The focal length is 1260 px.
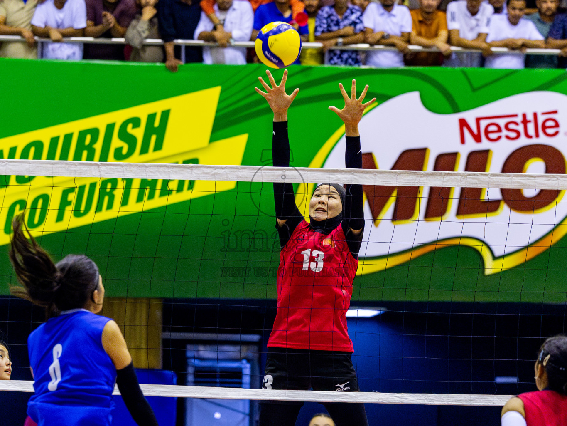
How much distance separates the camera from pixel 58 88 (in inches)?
581

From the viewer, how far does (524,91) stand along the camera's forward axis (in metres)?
15.2

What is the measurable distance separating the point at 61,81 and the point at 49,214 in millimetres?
1573

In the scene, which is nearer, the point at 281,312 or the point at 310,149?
the point at 281,312

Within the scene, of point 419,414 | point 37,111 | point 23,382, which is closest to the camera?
point 23,382

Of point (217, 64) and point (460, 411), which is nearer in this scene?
point (217, 64)

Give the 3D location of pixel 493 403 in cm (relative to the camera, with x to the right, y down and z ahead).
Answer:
(136, 123, 813)

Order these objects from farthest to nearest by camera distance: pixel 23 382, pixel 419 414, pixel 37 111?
pixel 419 414 > pixel 37 111 > pixel 23 382

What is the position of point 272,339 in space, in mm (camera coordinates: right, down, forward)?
(-74, 831, 8266)

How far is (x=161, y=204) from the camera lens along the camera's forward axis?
50.0 feet

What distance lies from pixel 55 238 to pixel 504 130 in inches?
218

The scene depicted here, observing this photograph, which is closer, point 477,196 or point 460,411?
point 477,196

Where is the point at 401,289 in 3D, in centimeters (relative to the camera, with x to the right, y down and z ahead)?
(142, 92, 1508)

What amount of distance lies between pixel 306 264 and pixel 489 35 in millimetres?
8057

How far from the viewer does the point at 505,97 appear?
15.2 m

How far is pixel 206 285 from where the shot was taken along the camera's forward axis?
592 inches

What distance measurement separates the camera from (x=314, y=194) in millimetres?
8664

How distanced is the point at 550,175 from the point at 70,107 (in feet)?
24.5

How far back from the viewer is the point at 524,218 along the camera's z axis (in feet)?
50.1

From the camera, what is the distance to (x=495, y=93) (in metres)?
15.2

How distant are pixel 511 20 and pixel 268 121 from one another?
3.42 meters

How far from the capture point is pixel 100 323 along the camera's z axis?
17.3ft

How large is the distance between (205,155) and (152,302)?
225cm
